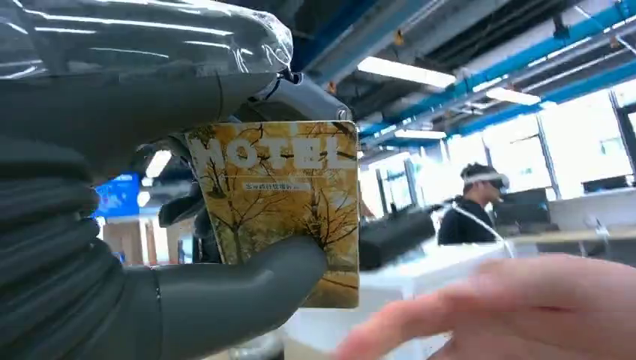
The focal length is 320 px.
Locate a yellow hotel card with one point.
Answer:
(280, 207)

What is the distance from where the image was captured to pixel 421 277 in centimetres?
31.1
